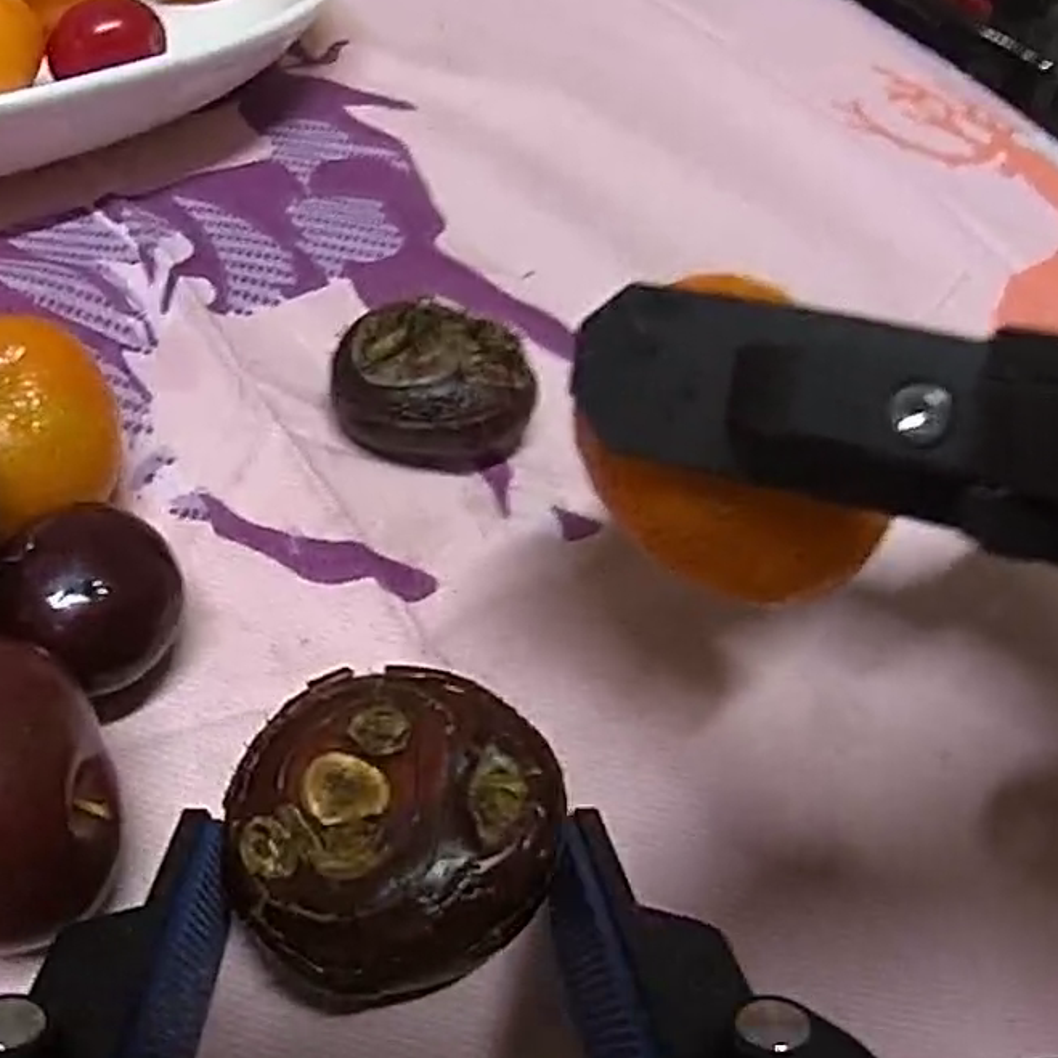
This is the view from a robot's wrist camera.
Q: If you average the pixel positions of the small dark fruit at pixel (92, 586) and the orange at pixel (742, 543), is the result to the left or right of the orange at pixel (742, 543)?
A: left
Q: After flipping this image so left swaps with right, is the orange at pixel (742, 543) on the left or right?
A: left
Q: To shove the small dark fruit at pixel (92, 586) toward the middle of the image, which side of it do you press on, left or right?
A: left
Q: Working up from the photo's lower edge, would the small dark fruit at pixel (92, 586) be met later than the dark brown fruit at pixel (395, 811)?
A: yes
